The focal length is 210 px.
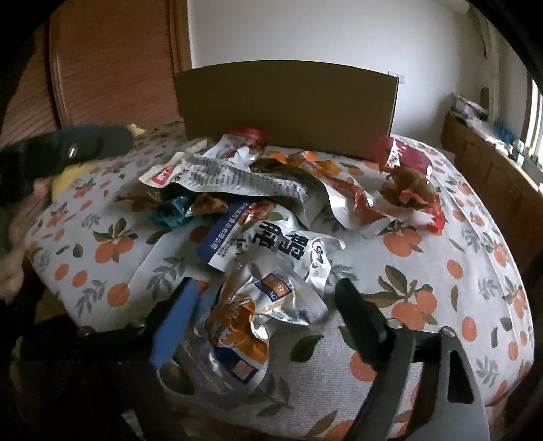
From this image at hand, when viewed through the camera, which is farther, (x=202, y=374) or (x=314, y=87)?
(x=314, y=87)

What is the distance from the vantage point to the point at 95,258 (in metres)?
0.136

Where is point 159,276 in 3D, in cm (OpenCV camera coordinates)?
(-7.3, 3.5, 12.8)

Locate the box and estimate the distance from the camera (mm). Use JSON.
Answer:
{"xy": [288, 105], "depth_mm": 232}

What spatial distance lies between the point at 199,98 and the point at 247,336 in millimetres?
303

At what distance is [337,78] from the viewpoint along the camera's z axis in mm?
188

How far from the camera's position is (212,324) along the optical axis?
0.094m

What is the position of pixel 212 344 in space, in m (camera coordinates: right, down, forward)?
(-0.027, 0.060, 0.090)

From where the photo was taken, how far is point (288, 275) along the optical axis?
0.111m

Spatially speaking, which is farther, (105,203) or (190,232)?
(105,203)

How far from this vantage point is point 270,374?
8.4 cm

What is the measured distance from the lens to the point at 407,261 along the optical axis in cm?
13.1

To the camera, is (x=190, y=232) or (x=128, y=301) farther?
(x=190, y=232)

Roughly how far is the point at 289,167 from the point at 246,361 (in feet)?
0.538

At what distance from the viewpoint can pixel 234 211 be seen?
151 mm

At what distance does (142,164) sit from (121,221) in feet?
0.442

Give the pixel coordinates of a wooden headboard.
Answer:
(112, 64)

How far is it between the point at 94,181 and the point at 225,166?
0.810ft

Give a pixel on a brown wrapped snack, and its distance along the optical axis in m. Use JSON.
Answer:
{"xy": [407, 183], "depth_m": 0.166}

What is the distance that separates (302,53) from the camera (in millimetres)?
1346
